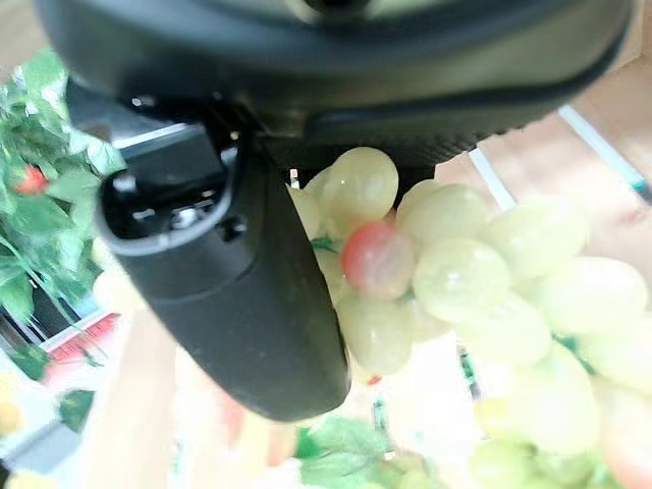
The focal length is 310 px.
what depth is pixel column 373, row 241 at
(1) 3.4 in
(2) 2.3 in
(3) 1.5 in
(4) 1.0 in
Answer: 1
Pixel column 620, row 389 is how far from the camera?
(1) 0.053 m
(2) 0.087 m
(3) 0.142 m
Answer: 2
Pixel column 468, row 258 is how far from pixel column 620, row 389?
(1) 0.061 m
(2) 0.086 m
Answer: 1
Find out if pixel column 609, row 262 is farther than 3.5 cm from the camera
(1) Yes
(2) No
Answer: 1
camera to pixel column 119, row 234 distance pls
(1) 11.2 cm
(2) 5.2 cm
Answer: 2
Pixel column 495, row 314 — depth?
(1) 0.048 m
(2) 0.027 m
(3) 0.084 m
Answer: 3
